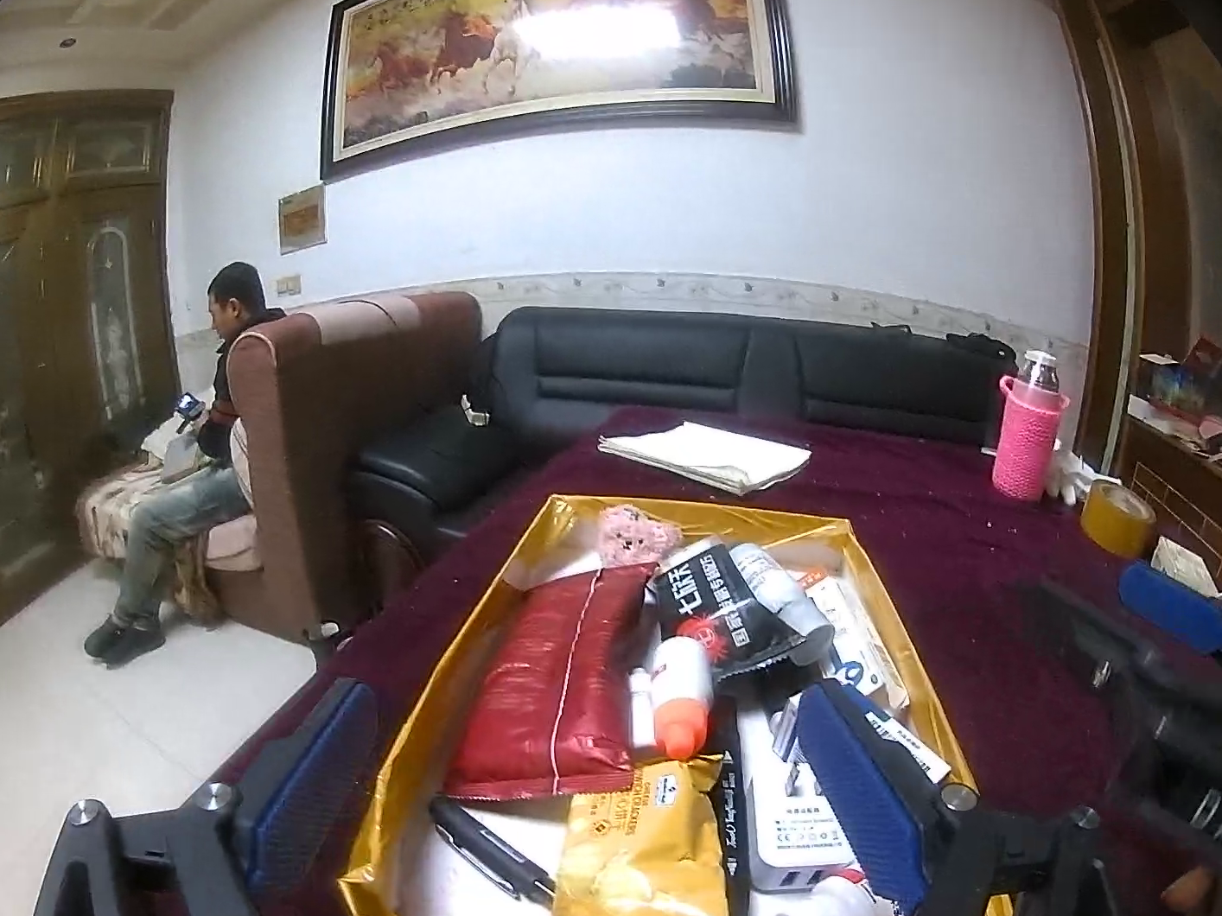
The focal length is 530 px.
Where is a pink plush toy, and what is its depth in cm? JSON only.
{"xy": [635, 537], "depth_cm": 34.9}
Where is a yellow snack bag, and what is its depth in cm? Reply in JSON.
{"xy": [639, 858], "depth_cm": 13.9}
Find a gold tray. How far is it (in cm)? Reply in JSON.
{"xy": [441, 694], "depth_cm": 21.1}
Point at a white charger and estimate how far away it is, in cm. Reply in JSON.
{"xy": [804, 823], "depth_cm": 15.7}
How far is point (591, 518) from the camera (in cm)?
38.0
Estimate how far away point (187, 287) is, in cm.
209.3
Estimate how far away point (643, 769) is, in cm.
17.4
